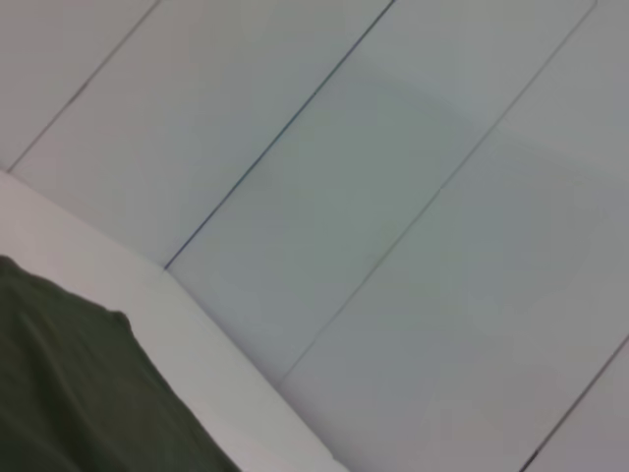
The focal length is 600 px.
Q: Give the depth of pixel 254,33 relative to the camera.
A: approx. 45.7 in
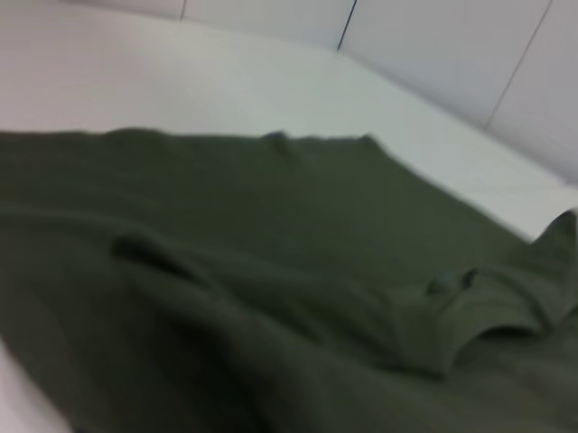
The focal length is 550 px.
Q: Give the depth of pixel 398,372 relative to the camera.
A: approx. 13.1 in
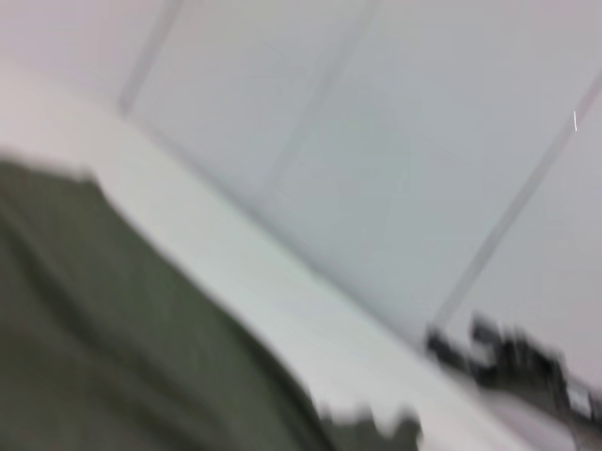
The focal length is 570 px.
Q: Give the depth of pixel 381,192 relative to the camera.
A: approx. 38.3 in
